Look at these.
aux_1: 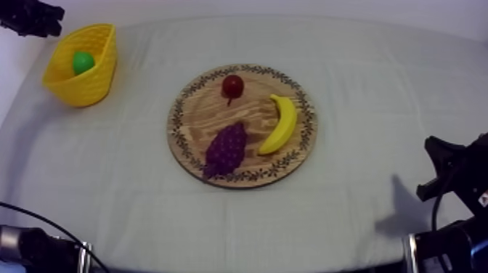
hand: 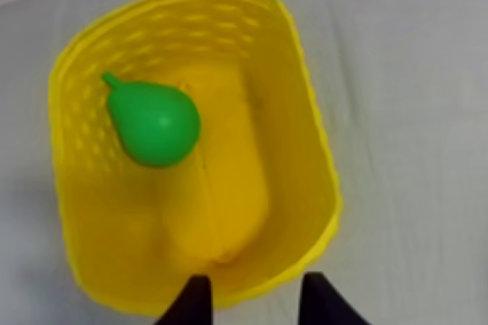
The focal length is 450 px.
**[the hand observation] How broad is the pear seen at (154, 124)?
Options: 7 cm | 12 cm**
7 cm

